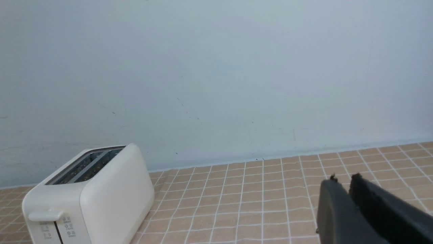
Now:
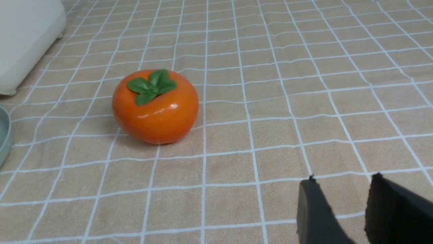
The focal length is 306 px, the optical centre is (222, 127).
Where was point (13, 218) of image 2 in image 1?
out of view
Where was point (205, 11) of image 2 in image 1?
[261, 189]
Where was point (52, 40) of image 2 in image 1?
[143, 219]
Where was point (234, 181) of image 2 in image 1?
out of view
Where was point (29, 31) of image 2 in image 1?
[130, 218]
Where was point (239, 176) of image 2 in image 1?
out of view
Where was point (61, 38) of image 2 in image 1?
[148, 214]
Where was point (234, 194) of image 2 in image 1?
out of view
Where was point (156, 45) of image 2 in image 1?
[221, 225]
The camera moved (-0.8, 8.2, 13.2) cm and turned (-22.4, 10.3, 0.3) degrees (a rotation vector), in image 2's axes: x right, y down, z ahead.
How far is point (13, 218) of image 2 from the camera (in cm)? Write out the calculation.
In image 1: out of view, so can't triangulate
Depth ~ 28.4 cm
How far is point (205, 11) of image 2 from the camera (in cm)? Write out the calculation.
In image 1: (261, 189)
Lens distortion: small
With the camera's turn undone = (261, 189) rotated by (22.4, -10.3, -0.3) degrees = (205, 67)
Parallax in y = 67 - 11 = 56 px
Pixels from centre = 67 - 127 = -60 px
Depth = (focal length * move down - pixels from centre * move ahead) / parallax = (306 * 8.2 - (-60) * 13.2) / 56 = (2509.2 - (-792)) / 56 = 3301.2 / 56 = 58.9 cm
